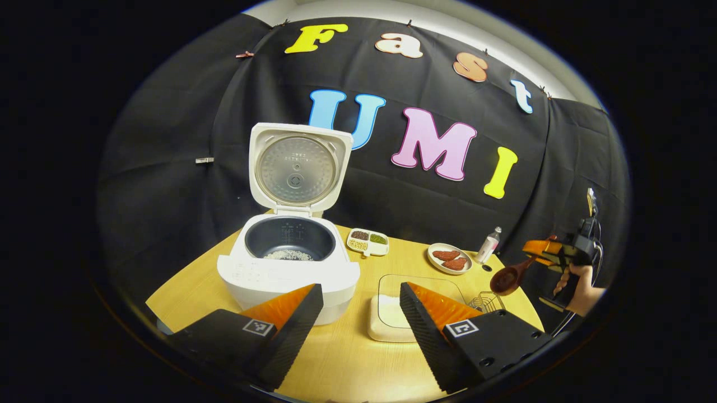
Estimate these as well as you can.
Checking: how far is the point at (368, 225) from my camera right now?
~85.1 cm
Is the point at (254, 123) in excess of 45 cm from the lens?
Yes
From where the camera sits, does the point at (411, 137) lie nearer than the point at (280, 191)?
No
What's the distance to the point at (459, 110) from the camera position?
~59.9 cm
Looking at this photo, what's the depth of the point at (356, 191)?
~79.9 cm
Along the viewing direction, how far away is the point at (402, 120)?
~67.1 cm
